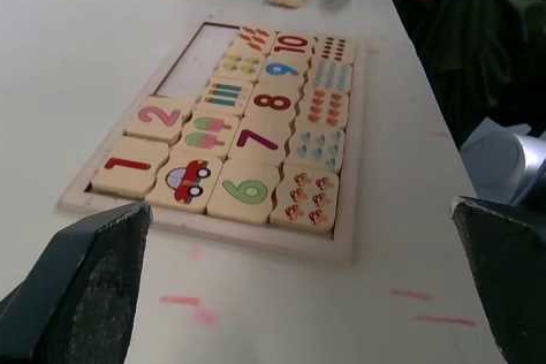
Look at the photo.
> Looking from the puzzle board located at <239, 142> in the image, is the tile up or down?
down
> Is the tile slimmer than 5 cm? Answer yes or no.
Yes.
